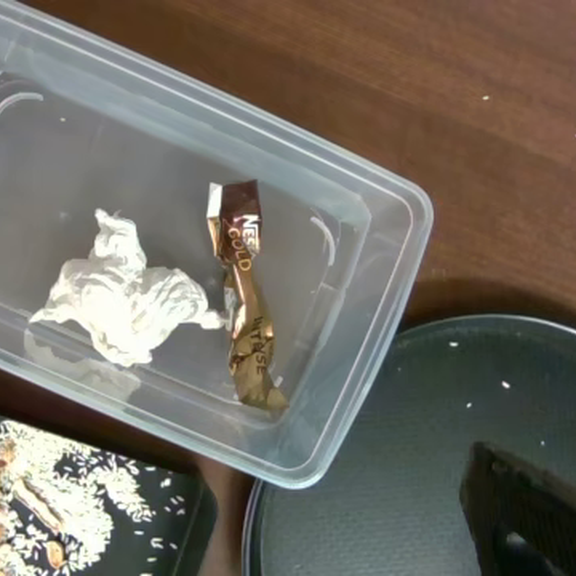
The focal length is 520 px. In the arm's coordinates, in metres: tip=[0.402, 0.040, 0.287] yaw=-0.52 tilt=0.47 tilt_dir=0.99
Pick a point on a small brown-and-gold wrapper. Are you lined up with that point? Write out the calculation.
Small brown-and-gold wrapper: at (232, 216)
Where the gripper would land: (199, 340)
Error right in the image ≈ 0.021 m
Error up in the image ≈ 0.086 m
Image right, in the arm's axes = (cos(yaw), sin(yaw)) = (cos(-0.52), sin(-0.52)) = (0.868, -0.497)
Image up, in the arm's axes = (-sin(yaw), cos(yaw)) = (0.497, 0.868)
Move = error right × image right + error up × image up = 0.021 × (0.868, -0.497) + 0.086 × (0.497, 0.868) = (0.061, 0.064) m
Target = tip + move = (0.402, 0.040) + (0.061, 0.064) = (0.463, 0.104) m
Length of the move = √(0.061² + 0.064²) = 0.088 m
Lined up (within 0.02 m)? 0.088 ≥ 0.02, so no
